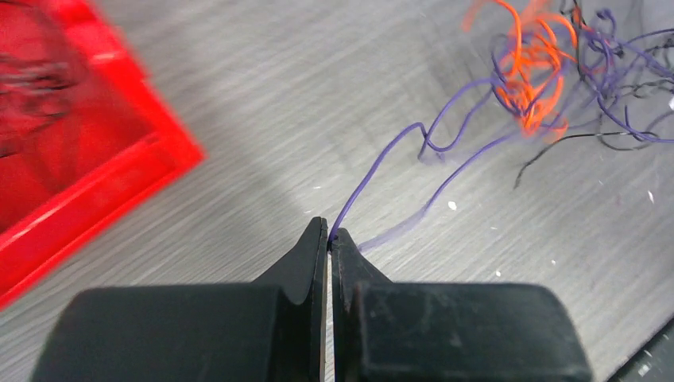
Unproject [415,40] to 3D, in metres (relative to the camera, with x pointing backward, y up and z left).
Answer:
(-0.233, 0.103, -0.053)

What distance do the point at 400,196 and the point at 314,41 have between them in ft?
0.374

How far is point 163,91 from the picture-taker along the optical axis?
0.640 ft

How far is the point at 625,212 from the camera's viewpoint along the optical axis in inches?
10.90

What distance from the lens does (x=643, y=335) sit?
279mm

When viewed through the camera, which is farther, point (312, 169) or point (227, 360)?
point (312, 169)

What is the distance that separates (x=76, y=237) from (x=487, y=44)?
0.277 meters

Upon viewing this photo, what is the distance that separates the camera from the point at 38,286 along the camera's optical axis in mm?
179

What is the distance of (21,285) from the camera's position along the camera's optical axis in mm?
150

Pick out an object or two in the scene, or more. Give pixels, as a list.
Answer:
- purple strand [373,171]

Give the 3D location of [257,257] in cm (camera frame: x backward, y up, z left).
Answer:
(-20.7, -3.9, 4.8)

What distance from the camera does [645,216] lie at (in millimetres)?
282

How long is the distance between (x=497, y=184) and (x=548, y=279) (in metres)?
0.085

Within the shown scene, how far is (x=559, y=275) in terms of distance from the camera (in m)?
0.260

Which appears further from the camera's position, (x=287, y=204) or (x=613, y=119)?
(x=613, y=119)

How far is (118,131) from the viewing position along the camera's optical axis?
0.185 meters

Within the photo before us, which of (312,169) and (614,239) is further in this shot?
(614,239)

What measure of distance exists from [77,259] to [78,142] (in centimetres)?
6.3
